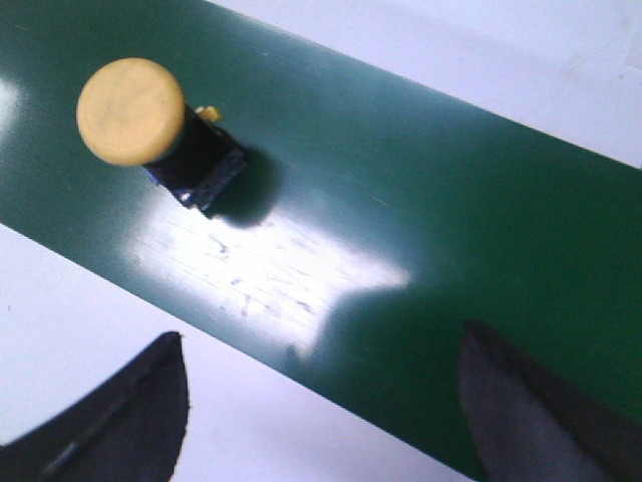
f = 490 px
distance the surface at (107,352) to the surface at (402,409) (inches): 7.5
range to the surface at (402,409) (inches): 8.4
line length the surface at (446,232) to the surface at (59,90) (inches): 8.2
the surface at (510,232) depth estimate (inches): 8.5
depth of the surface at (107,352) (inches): 12.1
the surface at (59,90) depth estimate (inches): 10.2
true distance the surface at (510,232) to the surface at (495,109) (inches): 4.3
